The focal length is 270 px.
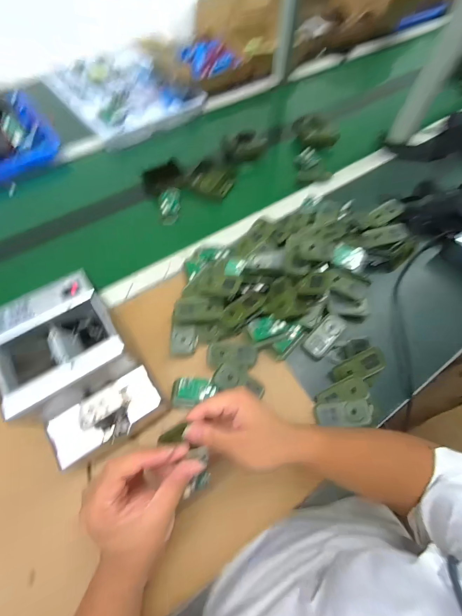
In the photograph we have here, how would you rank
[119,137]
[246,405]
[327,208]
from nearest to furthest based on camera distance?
1. [246,405]
2. [327,208]
3. [119,137]

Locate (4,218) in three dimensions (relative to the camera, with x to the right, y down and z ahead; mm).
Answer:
(-543, -215, 659)

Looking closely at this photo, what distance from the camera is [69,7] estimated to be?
5.490 feet

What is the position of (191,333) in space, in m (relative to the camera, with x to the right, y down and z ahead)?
(-0.064, 0.040, 0.441)

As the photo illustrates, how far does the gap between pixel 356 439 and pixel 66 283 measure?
41.8 centimetres

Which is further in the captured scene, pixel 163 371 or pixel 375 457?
pixel 163 371

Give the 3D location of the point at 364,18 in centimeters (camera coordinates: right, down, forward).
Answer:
(45.1, -98.2, 93.2)

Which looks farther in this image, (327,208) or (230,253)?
(327,208)

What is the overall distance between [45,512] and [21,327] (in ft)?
0.762

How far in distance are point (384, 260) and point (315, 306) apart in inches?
6.62

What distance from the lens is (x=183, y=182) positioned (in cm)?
62.8

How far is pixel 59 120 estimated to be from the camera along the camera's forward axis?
85.5 centimetres

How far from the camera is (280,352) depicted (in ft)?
1.414

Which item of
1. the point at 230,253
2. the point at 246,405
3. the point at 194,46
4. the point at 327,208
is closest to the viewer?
the point at 246,405

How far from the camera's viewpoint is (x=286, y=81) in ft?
2.947

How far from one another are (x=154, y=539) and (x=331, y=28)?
137.7 cm

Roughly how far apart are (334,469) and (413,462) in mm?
98

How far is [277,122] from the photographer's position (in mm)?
979

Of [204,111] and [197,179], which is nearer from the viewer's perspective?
[197,179]

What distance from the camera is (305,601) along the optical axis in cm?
27.3

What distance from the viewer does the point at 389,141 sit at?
2.264ft

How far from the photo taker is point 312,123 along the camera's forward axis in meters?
0.665

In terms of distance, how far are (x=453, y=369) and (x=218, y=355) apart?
56.9 cm
